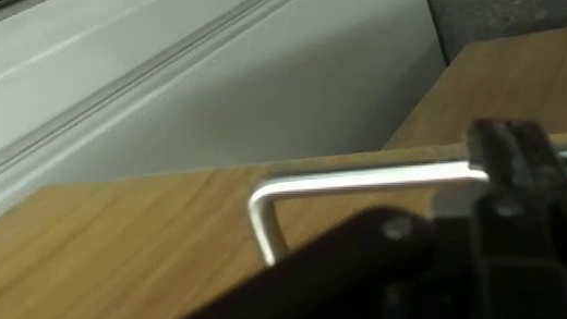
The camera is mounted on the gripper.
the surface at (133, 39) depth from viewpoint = 545 mm
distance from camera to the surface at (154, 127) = 552 mm
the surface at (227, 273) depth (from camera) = 253 mm
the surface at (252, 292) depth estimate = 109 mm
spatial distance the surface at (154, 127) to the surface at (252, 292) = 453 mm
